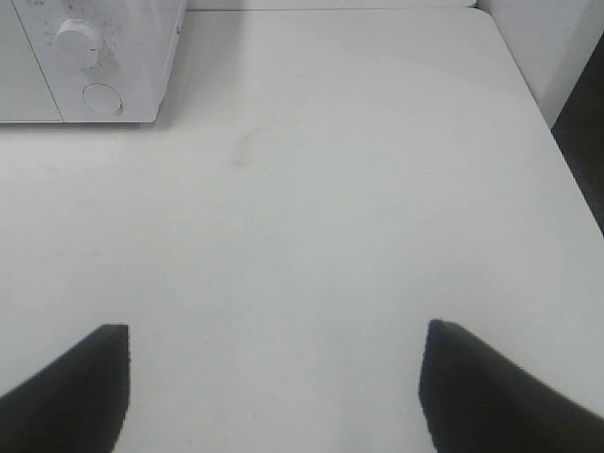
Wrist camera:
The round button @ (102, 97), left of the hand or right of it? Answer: Left!
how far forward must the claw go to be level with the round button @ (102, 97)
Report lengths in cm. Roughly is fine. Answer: 38 centimeters.
